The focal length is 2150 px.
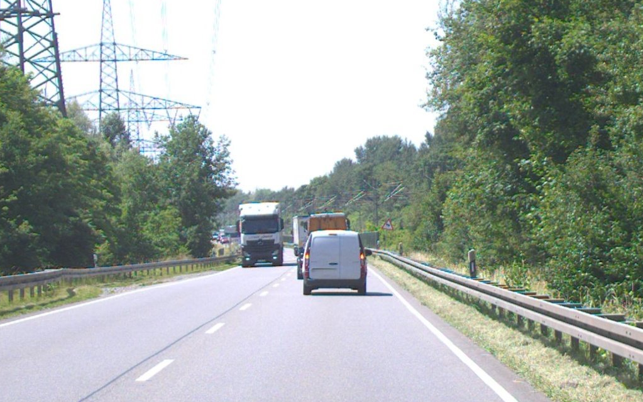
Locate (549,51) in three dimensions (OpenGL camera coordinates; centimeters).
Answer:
(584, 380, -5508)

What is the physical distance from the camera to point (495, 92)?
63.7 metres

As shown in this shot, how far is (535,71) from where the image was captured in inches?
2195

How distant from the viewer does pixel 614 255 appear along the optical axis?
142 ft

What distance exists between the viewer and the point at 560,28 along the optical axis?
52.9 meters

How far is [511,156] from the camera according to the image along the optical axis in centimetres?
7850

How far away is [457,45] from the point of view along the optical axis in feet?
231

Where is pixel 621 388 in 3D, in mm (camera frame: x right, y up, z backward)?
(2864, -1772, -20437)

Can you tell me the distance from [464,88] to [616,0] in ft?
52.1

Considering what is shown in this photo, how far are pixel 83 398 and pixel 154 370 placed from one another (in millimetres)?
4300

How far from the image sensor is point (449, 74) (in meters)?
70.7

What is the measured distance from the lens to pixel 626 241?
43.3 m

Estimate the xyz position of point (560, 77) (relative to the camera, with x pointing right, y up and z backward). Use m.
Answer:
(6.07, 3.12, -54.74)

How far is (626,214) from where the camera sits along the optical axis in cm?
4374
